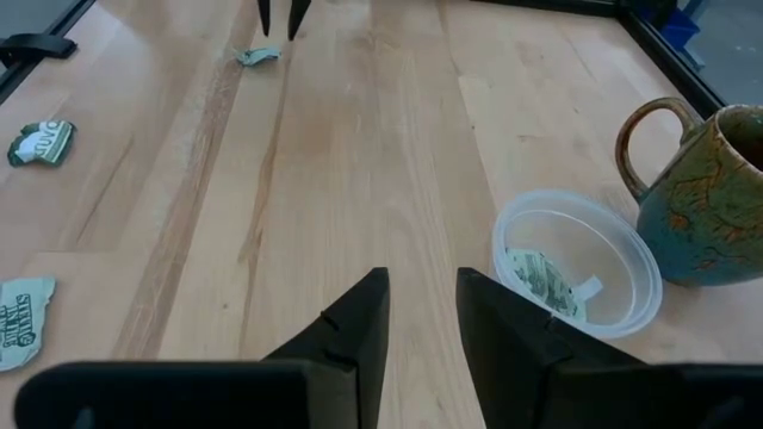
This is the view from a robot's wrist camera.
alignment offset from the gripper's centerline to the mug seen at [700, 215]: 0.190 m right; 0.028 m down.
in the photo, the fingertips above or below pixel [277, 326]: Above.
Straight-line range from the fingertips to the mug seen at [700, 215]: 0.233 m.
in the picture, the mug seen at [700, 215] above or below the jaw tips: Above.
